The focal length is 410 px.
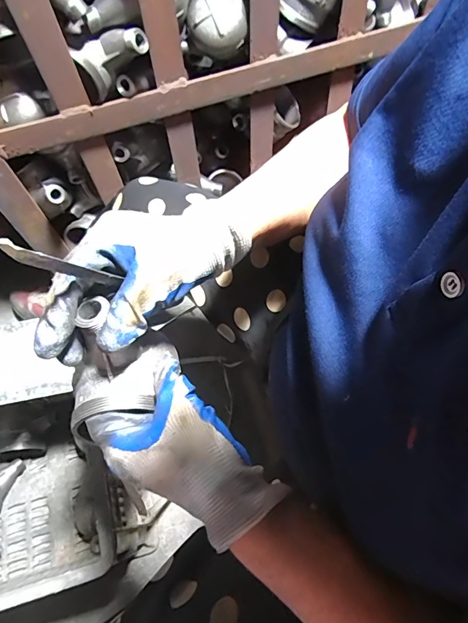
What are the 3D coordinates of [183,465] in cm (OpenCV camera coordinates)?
(-3.1, 9.4, 25.0)

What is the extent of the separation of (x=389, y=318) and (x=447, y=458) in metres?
0.071

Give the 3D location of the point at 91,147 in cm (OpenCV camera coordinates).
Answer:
(-20.3, -23.6, 58.4)

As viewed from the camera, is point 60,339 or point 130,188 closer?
point 60,339

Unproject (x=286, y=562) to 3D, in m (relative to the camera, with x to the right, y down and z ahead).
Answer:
(0.031, 0.149, 0.243)

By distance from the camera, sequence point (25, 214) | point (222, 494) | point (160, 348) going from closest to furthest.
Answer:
point (222, 494) < point (160, 348) < point (25, 214)

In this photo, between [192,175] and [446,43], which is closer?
[446,43]

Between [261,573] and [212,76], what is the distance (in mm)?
566

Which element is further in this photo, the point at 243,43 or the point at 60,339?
the point at 243,43

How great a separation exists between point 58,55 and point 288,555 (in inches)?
22.58

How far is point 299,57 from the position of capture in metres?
0.561

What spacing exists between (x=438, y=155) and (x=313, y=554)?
0.238m

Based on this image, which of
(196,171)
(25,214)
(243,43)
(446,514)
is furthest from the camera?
(196,171)

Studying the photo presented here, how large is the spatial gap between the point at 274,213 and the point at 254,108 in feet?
1.230

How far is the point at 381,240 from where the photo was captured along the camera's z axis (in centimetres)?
23.9

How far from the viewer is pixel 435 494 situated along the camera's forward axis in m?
0.191

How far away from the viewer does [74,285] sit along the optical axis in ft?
0.859

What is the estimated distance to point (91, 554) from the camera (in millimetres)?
698

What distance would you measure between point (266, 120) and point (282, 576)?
61.6cm

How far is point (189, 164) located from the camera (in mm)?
677

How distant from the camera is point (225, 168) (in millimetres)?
769

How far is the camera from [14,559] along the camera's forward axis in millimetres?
698

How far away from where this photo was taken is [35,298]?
2.782ft
